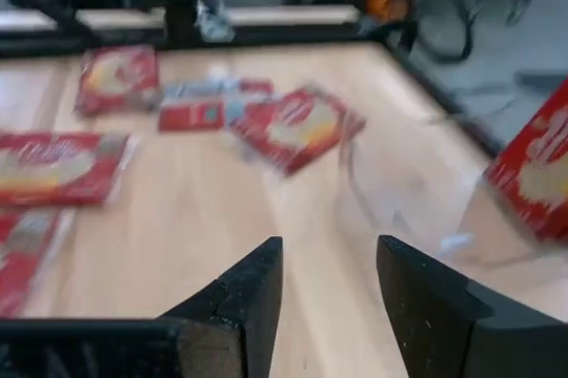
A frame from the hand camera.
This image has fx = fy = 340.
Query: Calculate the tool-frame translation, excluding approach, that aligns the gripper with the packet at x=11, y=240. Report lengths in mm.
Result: 253 mm left, 85 mm down
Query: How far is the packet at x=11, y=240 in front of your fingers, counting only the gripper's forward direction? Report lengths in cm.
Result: 15.7 cm
